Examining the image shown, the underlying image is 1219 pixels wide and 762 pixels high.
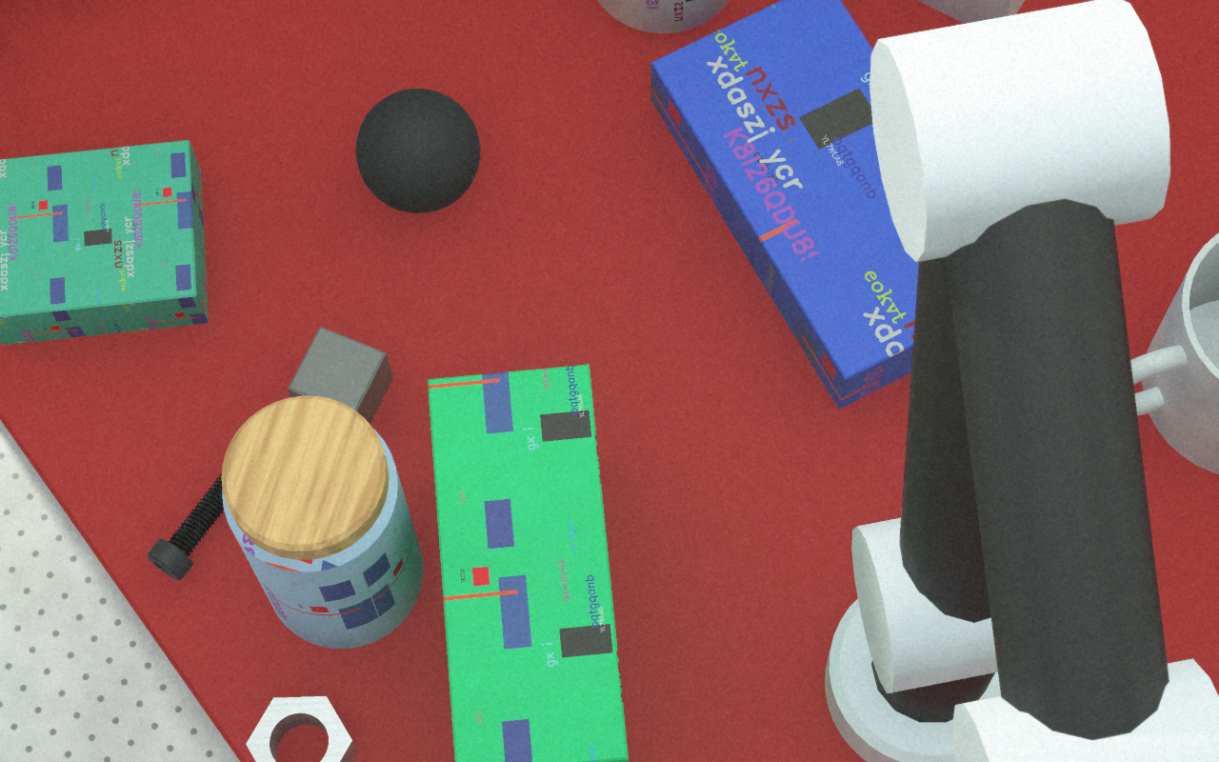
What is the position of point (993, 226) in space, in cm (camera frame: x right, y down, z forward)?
(10.6, -4.3, 65.5)

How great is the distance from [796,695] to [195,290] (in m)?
0.318

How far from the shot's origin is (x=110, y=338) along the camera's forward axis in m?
1.079

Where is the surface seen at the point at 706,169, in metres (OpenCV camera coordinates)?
(0.044, -0.097, 1.081)

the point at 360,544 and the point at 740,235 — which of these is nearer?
the point at 360,544

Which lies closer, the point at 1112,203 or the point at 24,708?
the point at 1112,203

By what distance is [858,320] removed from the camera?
103.6 centimetres

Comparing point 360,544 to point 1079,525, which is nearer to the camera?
point 1079,525

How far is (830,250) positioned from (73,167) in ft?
1.129

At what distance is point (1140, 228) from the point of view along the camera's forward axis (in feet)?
3.580

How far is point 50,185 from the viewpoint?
3.518 feet

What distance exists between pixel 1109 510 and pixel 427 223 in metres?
0.503

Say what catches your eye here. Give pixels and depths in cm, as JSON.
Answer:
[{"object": "mug", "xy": [1186, 366], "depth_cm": 99.1}, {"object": "cube", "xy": [343, 372], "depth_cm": 103.6}]

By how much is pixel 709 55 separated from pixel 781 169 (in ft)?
0.217

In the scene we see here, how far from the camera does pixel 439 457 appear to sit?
942mm

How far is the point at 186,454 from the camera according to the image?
41.65 inches

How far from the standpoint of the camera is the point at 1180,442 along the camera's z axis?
1042 millimetres

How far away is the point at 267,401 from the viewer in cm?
106.7
